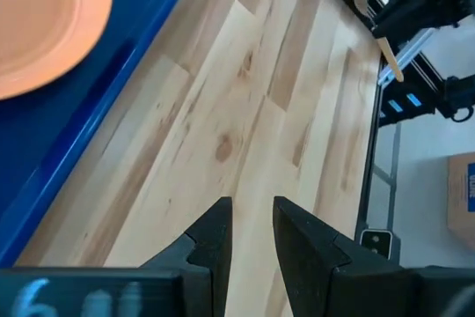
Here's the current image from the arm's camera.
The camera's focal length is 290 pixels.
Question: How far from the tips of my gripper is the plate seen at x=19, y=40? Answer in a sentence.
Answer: I'd put it at 9.5 inches.

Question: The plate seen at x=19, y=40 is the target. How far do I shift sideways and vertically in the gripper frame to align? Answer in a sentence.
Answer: It's 7.0 inches to the left and 2.7 inches up.

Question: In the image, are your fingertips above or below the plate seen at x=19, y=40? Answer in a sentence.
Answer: In the image, the fingertips are below the plate seen at x=19, y=40.

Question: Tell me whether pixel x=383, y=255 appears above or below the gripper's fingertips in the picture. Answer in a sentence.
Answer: Pixel x=383, y=255 appears below the gripper's fingertips in the picture.

